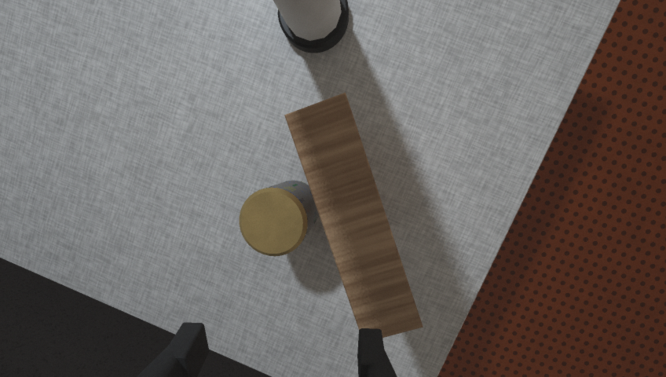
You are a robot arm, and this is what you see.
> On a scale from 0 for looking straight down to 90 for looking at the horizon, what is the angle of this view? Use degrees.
8
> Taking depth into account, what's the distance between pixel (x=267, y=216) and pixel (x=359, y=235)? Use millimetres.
153
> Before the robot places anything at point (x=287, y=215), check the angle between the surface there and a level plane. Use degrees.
0
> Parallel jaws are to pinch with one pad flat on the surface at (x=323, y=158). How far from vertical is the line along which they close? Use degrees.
0
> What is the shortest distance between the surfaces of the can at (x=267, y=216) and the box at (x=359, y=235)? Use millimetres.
36
